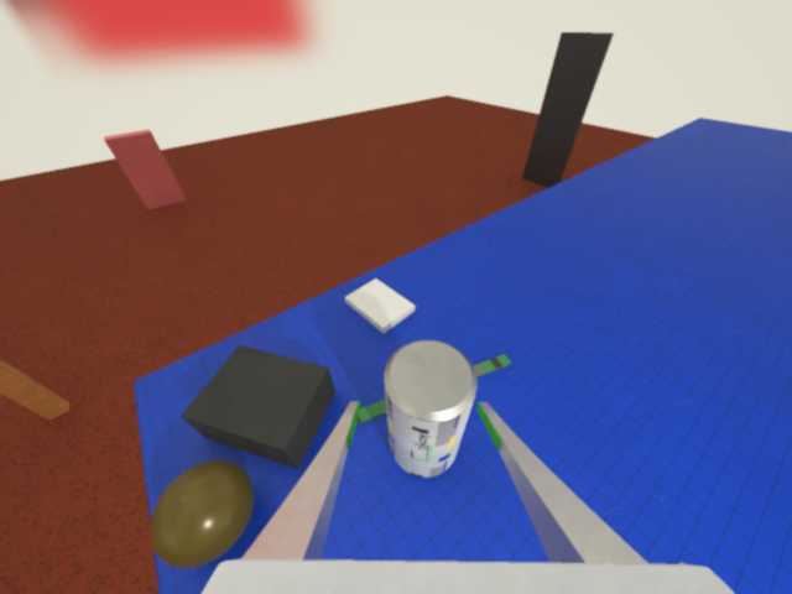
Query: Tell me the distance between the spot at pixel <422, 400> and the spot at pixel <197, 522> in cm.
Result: ~17.3 cm.
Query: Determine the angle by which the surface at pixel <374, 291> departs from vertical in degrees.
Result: ~90 degrees.
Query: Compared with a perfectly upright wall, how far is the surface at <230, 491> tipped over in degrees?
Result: ~38 degrees.
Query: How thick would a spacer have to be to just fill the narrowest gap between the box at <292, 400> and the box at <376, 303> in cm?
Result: ~9.8 cm.
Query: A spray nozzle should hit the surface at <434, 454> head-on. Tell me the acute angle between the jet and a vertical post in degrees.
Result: ~90 degrees.
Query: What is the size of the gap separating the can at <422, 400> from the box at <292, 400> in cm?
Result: ~7.2 cm.
